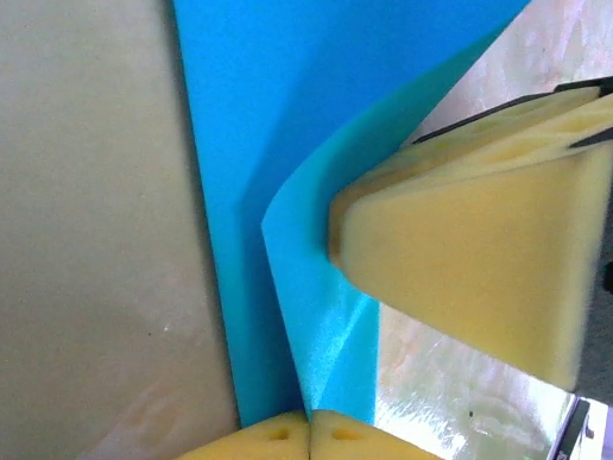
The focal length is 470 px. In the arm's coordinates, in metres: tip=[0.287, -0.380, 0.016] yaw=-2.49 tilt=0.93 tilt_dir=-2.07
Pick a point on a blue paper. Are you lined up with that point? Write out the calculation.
Blue paper: pixel (289, 55)
Spot straight below the gripper: (309, 405)
Offset right in the picture ≈ -0.007 m
Offset up in the picture ≈ 0.066 m
Picture right, in the arm's axes = (cos(yaw), sin(yaw)) = (cos(-2.49), sin(-2.49)) = (-0.795, -0.606)
Picture up, in the arm's axes = (-sin(yaw), cos(yaw)) = (0.606, -0.795)
Move = offset right · picture right + offset up · picture up = -0.007 · (-0.795, -0.606) + 0.066 · (0.606, -0.795) = (0.046, -0.048) m
Goal = tip + move = (0.287, -0.380) + (0.046, -0.048) = (0.333, -0.428) m
Distance to move = √(0.046² + (-0.048)²) = 0.066 m
Lined up (within 0.02 m)? 0.066 ≥ 0.02, so no
